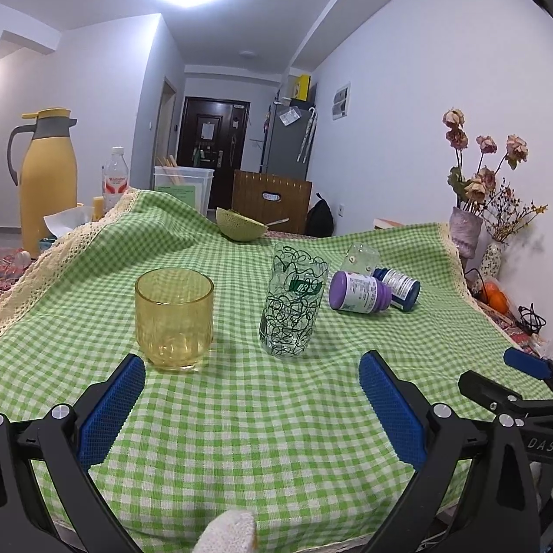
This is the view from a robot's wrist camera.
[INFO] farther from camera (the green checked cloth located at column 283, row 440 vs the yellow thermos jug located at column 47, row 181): the yellow thermos jug
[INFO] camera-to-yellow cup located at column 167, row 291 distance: 27.2 centimeters
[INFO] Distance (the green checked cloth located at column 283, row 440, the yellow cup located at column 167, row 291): 18.4 centimeters
